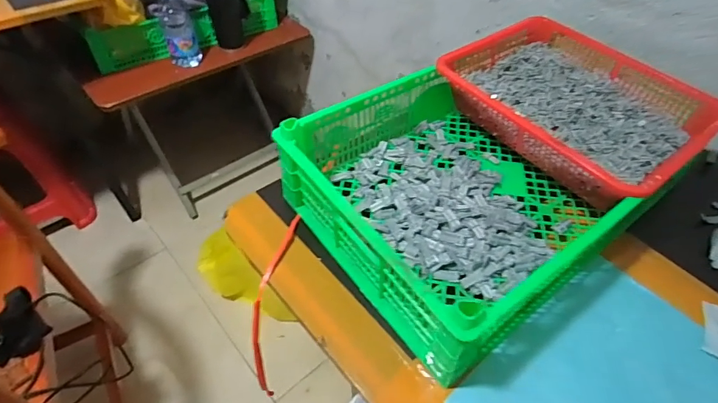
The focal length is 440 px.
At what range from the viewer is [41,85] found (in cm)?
129.8

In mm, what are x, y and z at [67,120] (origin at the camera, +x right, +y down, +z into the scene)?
(-852, -242, 1349)

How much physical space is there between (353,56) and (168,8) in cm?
46.0

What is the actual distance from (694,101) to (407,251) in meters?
0.405

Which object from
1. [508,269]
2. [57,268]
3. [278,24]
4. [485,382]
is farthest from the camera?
[278,24]

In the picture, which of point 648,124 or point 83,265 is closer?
point 648,124

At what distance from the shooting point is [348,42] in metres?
1.188

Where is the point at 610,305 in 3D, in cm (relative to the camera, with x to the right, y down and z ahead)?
(26.2, 10.8, 43.7)

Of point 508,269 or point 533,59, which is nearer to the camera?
point 508,269

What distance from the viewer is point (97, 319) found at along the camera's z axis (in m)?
1.042

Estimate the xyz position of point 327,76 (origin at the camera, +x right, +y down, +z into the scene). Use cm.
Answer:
(-9.1, -37.9, 131.7)

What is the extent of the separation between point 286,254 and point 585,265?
328 millimetres

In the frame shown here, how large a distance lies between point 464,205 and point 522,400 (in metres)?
0.202

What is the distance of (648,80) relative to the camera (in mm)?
542

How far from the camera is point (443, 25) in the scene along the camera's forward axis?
0.896 meters

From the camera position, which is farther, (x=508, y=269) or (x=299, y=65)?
(x=299, y=65)

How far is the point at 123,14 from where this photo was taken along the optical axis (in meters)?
1.013

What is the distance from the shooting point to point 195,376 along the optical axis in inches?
45.38

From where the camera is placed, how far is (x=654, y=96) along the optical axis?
54.3cm

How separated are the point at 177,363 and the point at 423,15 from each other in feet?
3.439

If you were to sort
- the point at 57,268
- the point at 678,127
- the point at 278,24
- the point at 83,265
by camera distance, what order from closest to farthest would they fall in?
1. the point at 678,127
2. the point at 57,268
3. the point at 278,24
4. the point at 83,265

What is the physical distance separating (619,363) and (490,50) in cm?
42.5

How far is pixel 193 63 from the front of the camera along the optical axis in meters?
1.135
